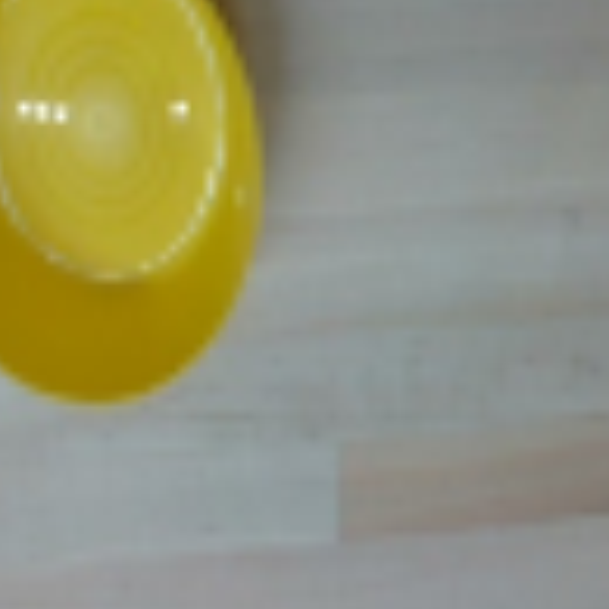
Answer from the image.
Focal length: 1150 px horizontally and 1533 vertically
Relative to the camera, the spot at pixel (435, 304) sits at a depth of 18.0 inches.
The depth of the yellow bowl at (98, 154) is 17.0 inches.
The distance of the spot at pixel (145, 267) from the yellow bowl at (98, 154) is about 1.4 inches.
